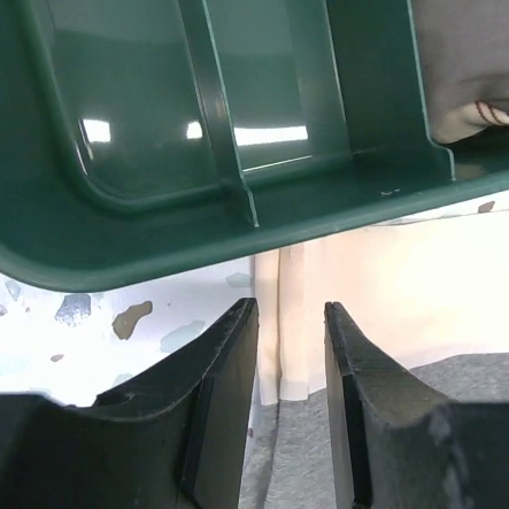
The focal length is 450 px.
(1) The cloth @ (475, 4) sideways from the fingers: how far?
a: left by 0.059 m b: right by 0.059 m
Solution: b
(2) Along the gripper's pointing direction, how far is the fingertip plane from the cloth @ (475, 4)?
a: 0.008 m b: 0.033 m c: 0.016 m d: 0.066 m
Solution: d
